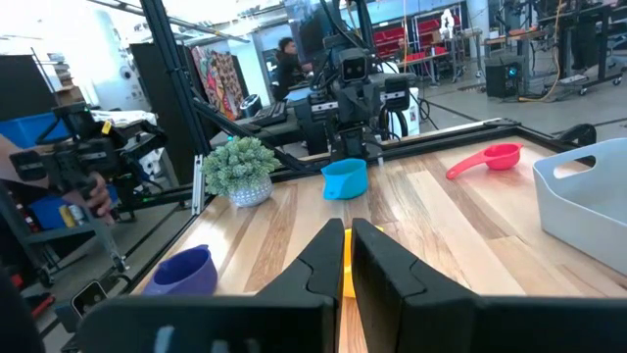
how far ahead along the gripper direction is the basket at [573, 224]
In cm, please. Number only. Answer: 20.1
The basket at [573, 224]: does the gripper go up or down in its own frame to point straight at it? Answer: down
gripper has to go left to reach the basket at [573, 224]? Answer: no
